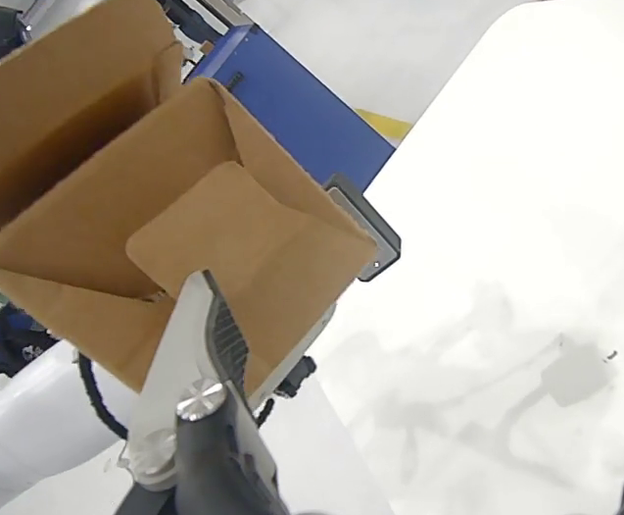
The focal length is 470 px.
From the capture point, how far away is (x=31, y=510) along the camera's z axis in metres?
3.521

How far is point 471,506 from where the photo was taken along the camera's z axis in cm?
33.9

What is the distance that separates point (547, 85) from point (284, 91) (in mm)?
1010

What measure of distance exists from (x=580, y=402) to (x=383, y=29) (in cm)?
305.3

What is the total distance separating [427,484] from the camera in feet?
1.244

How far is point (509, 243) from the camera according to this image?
429mm

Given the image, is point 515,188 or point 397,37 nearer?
point 515,188

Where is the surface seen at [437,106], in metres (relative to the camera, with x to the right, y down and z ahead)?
(0.189, -0.229, 0.672)

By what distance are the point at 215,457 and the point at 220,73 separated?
1.427 metres

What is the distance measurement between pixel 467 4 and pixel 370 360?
232.0cm

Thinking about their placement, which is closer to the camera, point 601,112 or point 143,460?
point 143,460

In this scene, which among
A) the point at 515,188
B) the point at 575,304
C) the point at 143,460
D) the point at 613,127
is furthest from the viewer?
the point at 515,188

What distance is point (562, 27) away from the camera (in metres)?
0.535

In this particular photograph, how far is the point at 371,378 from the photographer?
0.494 m

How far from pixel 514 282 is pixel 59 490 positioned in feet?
12.169

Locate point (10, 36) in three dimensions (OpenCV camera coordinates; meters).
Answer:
(-1.231, -0.911, 2.155)

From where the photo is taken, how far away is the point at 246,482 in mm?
77

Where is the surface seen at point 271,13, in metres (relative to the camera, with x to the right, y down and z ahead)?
(-0.442, -2.853, 5.547)

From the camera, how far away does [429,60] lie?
86.97 inches

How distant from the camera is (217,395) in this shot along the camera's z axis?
0.091 metres

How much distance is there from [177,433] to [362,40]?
3344mm

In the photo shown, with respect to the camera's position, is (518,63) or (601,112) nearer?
(601,112)

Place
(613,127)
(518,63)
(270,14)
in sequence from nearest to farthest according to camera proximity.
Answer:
(613,127)
(518,63)
(270,14)
